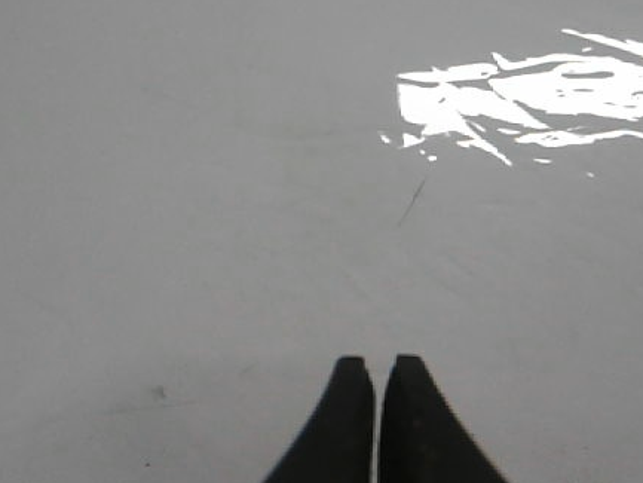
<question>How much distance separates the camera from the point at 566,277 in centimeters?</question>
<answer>20.1 cm</answer>
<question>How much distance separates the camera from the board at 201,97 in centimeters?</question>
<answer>22.4 cm</answer>
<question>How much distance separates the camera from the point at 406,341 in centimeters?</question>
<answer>19.8 cm</answer>
